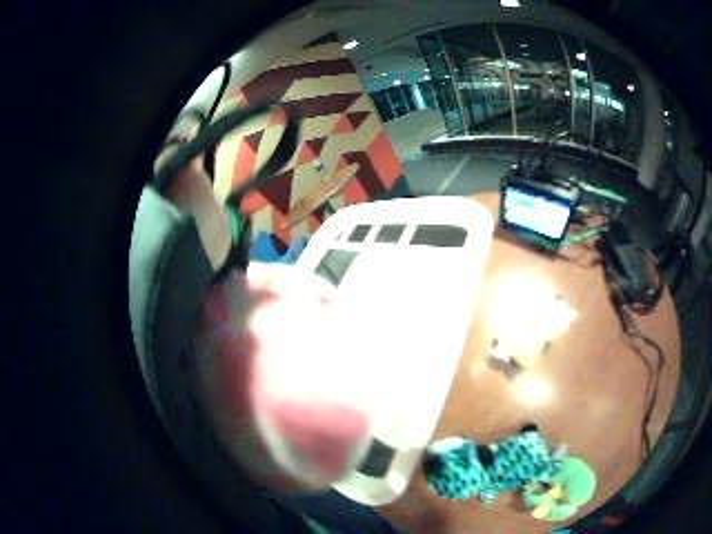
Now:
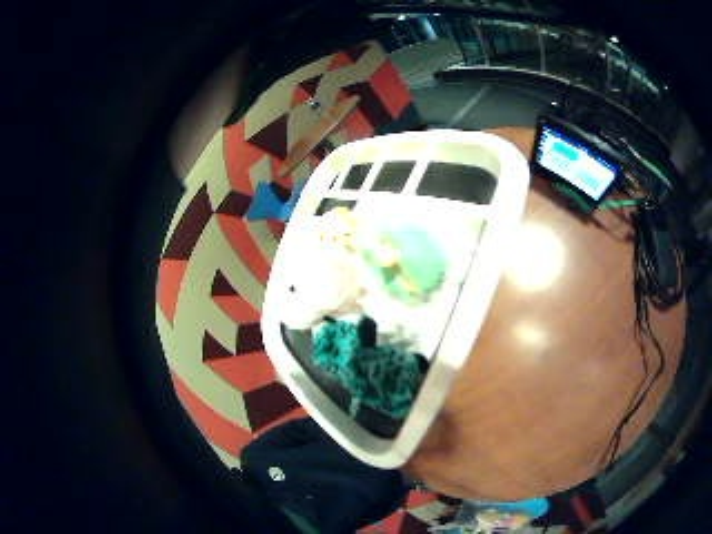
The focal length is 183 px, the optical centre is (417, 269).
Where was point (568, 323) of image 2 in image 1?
[551, 350]
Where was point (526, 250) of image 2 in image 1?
[503, 294]
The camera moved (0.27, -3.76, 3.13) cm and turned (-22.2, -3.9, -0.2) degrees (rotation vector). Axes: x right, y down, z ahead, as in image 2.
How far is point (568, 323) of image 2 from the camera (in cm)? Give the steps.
Match in image 1: (551, 350)
Lens distortion: too large to triangulate
Estimated depth ≈ 18.3 cm
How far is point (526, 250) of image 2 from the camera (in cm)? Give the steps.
Match in image 1: (503, 294)
Lens distortion: too large to triangulate
Estimated depth ≈ 24.0 cm
